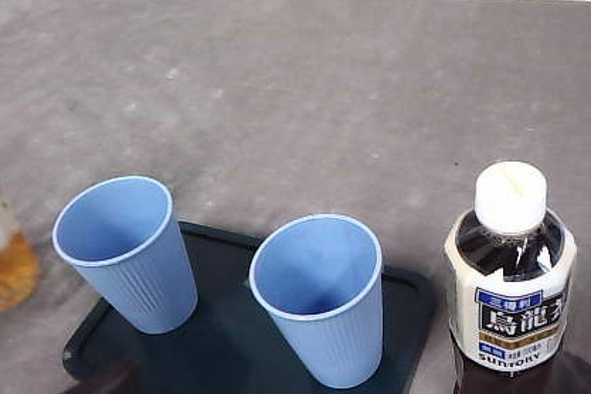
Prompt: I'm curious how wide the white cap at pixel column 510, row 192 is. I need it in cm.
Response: 2.9 centimeters

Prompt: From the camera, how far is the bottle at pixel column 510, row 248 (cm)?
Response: 28.9 centimeters

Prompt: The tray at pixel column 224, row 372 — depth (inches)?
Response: 18.5 inches

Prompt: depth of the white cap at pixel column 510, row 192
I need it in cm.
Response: 27.8 centimeters

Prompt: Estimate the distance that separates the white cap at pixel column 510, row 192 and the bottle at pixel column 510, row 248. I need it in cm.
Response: 2.8 centimeters

